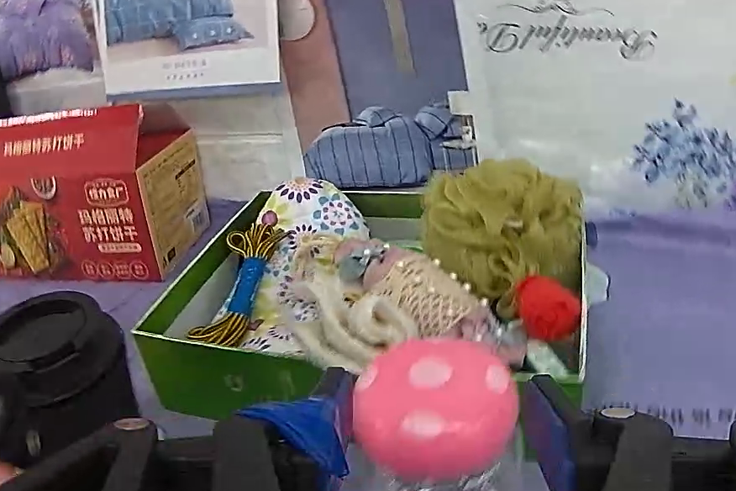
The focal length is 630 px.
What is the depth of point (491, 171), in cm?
40.6
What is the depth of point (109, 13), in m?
0.537
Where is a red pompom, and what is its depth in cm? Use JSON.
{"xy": [548, 310], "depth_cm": 35.4}
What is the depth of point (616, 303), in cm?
46.5
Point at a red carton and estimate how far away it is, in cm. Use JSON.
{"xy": [95, 192], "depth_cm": 49.2}
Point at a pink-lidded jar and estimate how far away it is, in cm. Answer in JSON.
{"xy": [435, 404], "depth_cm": 21.8}
